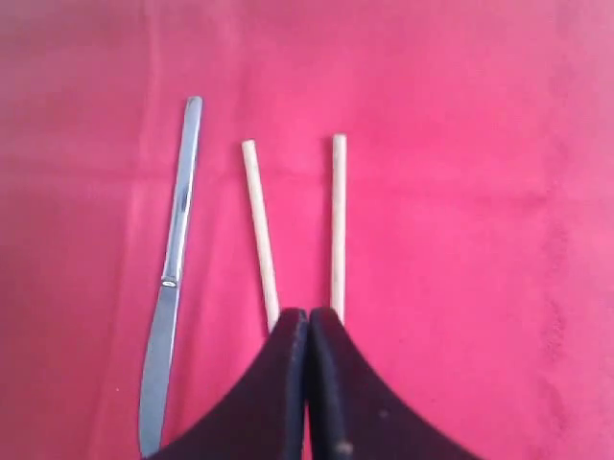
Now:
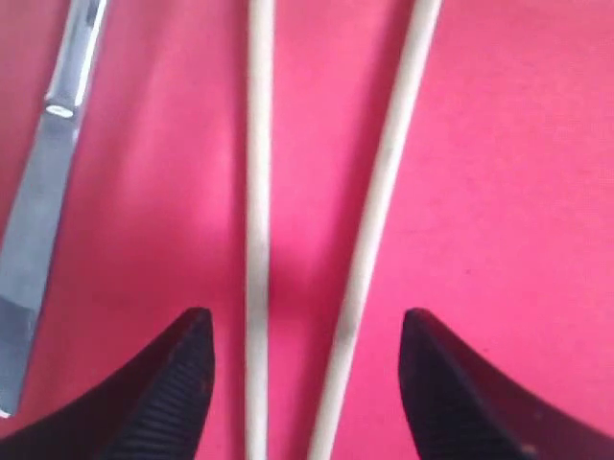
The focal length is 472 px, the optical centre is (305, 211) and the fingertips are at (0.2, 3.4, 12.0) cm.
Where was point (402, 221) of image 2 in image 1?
[354, 317]
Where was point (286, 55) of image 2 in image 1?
[275, 233]
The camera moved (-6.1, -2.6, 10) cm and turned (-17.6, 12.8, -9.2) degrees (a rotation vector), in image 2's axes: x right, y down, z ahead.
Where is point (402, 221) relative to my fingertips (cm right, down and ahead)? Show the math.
Same point in image 1: (354, 317)
Lens distortion: small
With the camera's turn undone = (354, 317) rotated by (17.6, -12.8, 9.2) degrees = (242, 168)
Disparity in x = 242 - 402 = -160 px
Pixels from centre = 242 - 305 = -63 px
Depth = (focal length * move right - pixels from centre * move ahead) / disparity = (472 * (-6.1) - (-63) * 10) / (-160) = (-2879.2 - (-630)) / (-160) = -2249.2 / (-160) = 14.1 cm
Right of the camera = (x - centre x) * depth / focal length = (402 - 305) * 14.1 / 472 = 2.9 cm
Down from the camera = (y - centre y) * depth / focal length = (221 - 211) * 14.1 / 472 = 0.3 cm
From the fingertips = (right, down, depth) - fingertips = (2.9, 0.3, 14.1) - (0.2, 3.4, 12.0) = (2.7, -3.1, 2.1) cm
Would the fingertips close on that exact spot? no
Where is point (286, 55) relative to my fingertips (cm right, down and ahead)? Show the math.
Same point in image 1: (275, 233)
Lens distortion: small
With the camera's turn undone = (275, 233) rotated by (17.6, -12.8, 9.2) degrees = (171, 68)
Disparity in x = 171 - 286 = -115 px
Pixels from centre = 171 - 305 = -134 px
Depth = (focal length * move right - pixels from centre * move ahead) / disparity = (472 * (-6.1) - (-134) * 10) / (-115) = (-2879.2 - (-1340)) / (-115) = -1539.2 / (-115) = 13.4 cm
Right of the camera = (x - centre x) * depth / focal length = (286 - 305) * 13.4 / 472 = -0.5 cm
Down from the camera = (y - centre y) * depth / focal length = (55 - 211) * 13.4 / 472 = -4.4 cm
From the fingertips = (right, down, depth) - fingertips = (-0.5, -4.4, 13.4) - (0.2, 3.4, 12.0) = (-0.7, -7.8, 1.4) cm
Would the fingertips close on that exact spot? no
